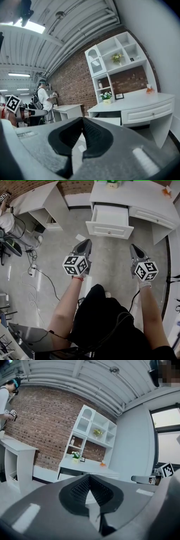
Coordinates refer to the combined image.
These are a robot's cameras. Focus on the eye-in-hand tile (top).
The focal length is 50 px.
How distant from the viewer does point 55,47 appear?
4.782 ft

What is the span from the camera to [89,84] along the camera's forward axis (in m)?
1.40

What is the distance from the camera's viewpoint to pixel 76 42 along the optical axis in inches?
49.14

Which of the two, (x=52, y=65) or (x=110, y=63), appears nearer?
(x=110, y=63)

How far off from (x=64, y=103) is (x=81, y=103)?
92.1cm

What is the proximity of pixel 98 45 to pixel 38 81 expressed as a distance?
14.016 feet

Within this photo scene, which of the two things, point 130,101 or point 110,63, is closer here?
point 130,101

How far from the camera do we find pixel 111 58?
92.4cm

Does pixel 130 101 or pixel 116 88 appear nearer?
pixel 130 101

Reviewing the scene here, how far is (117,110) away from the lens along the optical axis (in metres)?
0.49

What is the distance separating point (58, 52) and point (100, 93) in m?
1.85

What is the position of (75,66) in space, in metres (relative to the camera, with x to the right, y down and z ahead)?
(-0.481, -0.793, 1.641)

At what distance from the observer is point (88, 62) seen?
1029 mm

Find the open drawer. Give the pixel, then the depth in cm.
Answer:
(108, 120), 54.1 cm

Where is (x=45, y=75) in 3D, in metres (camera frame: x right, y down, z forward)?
(-2.563, -0.867, 2.404)

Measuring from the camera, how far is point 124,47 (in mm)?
713

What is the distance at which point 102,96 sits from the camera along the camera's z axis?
799mm

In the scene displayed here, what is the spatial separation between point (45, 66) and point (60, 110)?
2682 mm
